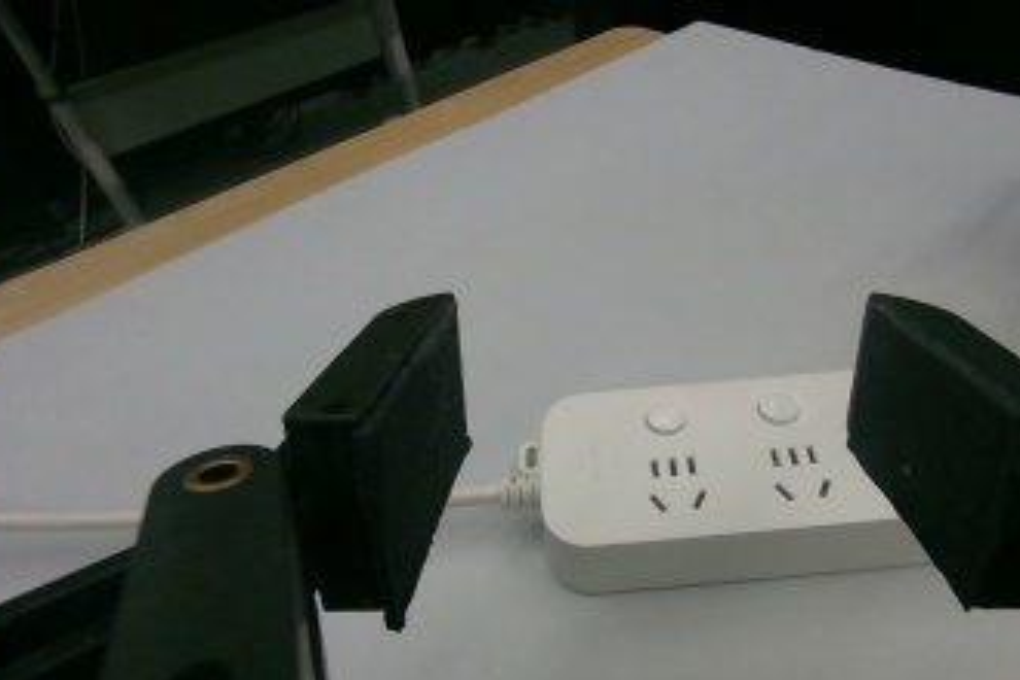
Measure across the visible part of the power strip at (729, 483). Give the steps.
Physical span: about 7.2 cm
Edge pixels: (721, 385), (738, 579)
Span in pixels = sqrt((738 - 721)^2 + (579 - 385)^2) = 195 px
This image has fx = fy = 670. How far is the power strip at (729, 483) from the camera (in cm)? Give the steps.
Distance from the camera = focal length * physical span / span in pixels = 670 * 7.2 / 195 = 24.7 cm
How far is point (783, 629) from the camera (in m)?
0.223
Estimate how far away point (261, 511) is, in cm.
6.7
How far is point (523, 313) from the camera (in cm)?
34.8
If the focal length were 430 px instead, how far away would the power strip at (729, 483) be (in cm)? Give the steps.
Distance from the camera = focal length * physical span / span in pixels = 430 * 7.2 / 195 = 15.9 cm
